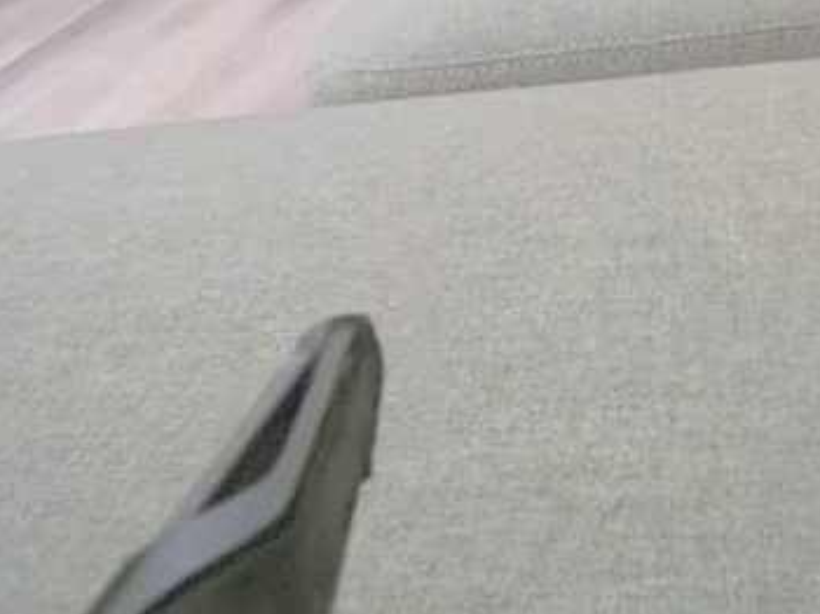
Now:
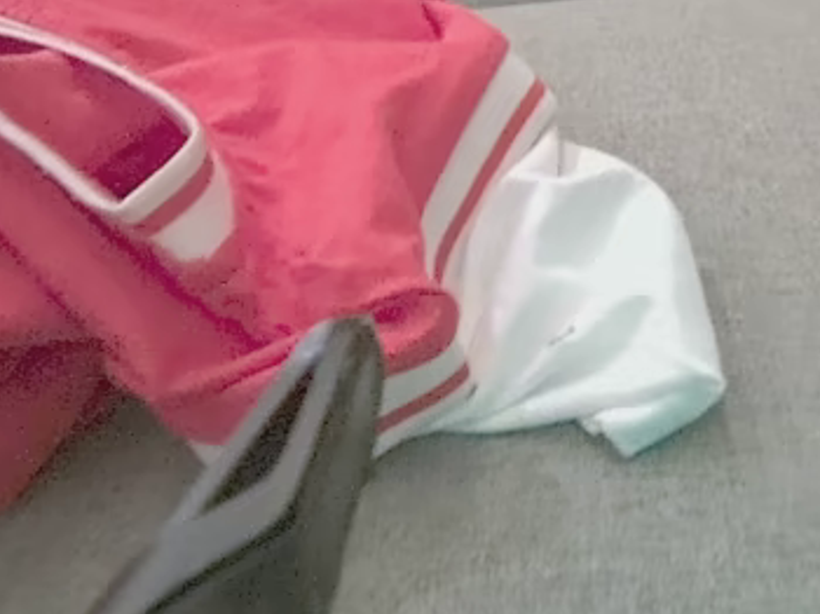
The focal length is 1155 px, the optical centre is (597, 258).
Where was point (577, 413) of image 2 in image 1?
out of view
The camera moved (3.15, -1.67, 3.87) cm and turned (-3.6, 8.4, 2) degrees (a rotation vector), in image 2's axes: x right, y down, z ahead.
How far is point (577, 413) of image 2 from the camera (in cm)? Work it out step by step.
In image 1: out of view, so can't triangulate
Estimated depth ≈ 22.3 cm
